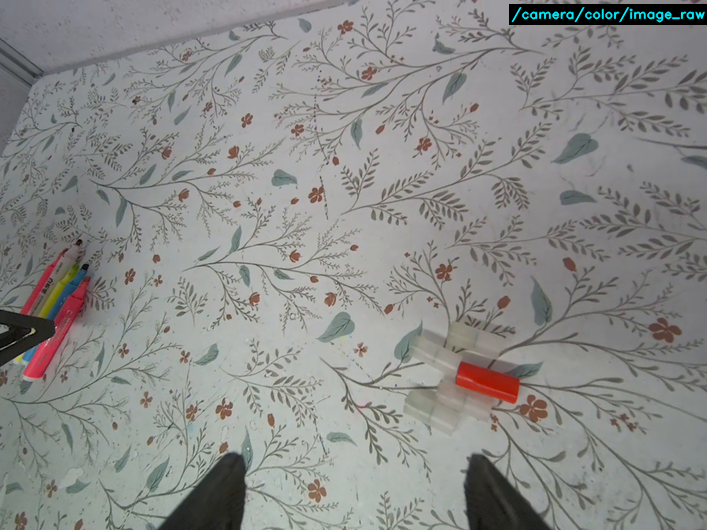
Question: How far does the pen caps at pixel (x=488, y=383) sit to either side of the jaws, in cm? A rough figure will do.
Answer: Right by 9 cm.

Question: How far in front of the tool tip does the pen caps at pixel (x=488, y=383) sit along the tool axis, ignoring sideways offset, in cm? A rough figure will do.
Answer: About 10 cm.

